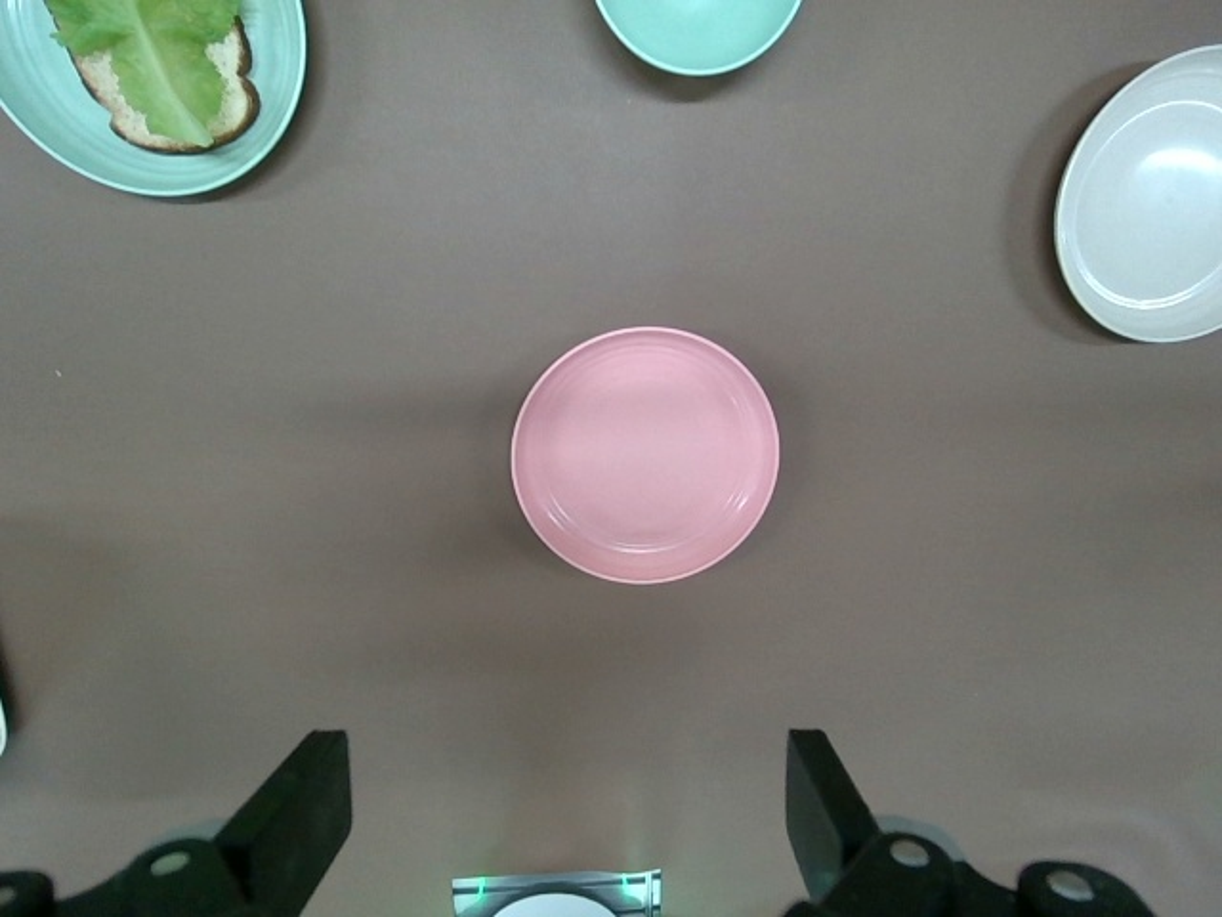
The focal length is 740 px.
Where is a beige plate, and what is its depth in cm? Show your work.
Pixel: (1150, 193)
Edge pixels: (1137, 75), (1137, 341)
Span in the image = 341 - 75 = 266 px
Actual span: about 18.2 cm
Depth = focal length * actual span / span in the image = 740 * 18.2 / 266 = 50.6 cm
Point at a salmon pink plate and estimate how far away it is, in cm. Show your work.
Pixel: (646, 453)
Edge pixels: (510, 455), (778, 455)
Span in the image = 778 - 510 = 268 px
Actual span: about 19.8 cm
Depth = focal length * actual span / span in the image = 740 * 19.8 / 268 = 54.7 cm
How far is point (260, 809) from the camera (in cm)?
11.9
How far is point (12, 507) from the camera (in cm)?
54.8
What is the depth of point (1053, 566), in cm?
62.2
